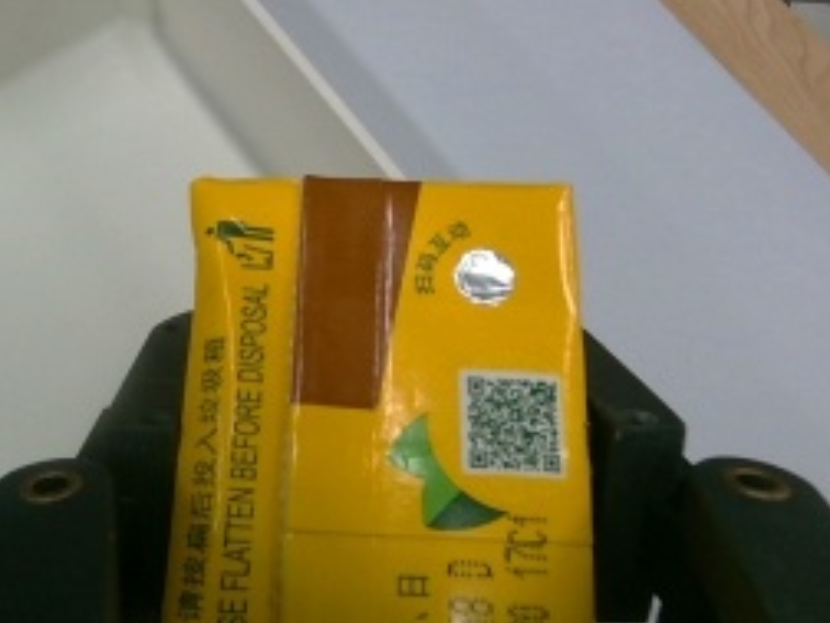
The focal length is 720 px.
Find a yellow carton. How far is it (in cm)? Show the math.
Position in the image: (377, 611)
Endpoints: (179, 458), (584, 458)
Size in the image = 584 - 179 = 405 px
Actual size ~ 4.2 cm
Depth = focal length * actual size / size in the image = 720 * 4.2 / 405 = 7.5 cm
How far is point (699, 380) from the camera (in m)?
0.296
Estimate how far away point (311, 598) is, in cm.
7.1
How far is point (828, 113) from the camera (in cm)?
35.8
